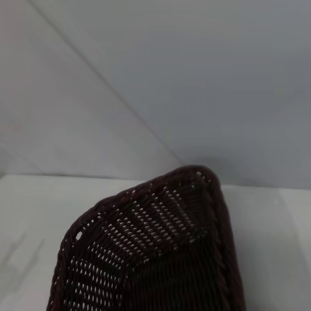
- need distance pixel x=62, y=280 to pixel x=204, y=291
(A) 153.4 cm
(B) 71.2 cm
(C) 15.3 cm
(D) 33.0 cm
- C
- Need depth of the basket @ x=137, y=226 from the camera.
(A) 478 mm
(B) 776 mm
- A
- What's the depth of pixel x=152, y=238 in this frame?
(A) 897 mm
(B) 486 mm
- B
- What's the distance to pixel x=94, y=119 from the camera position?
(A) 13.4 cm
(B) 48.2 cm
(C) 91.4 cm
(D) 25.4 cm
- B
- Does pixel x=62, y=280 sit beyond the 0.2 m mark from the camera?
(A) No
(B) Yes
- B
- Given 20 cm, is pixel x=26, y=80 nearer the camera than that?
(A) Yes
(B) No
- B
